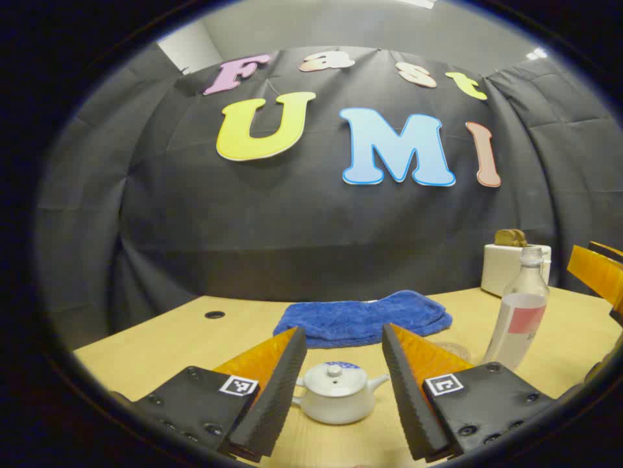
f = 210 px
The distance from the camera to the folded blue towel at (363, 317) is 40 cm.
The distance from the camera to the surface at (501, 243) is 42 cm.
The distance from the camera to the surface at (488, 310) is 35 cm.
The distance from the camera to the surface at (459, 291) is 53 cm.
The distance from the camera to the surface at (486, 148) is 54 cm.
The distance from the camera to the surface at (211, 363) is 27 cm.
